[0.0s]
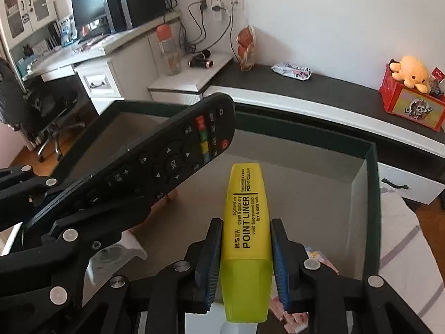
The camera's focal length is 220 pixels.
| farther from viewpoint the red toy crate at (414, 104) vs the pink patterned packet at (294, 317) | red toy crate |
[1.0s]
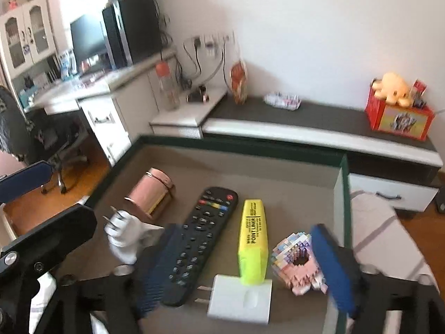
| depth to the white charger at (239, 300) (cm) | 15 |
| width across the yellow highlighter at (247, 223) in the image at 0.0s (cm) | 2 |
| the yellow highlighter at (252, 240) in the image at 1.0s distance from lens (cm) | 19 |
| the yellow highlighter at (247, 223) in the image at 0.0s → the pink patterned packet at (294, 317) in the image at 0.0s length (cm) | 7 |
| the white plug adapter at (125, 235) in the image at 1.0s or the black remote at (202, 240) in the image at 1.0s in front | white plug adapter |
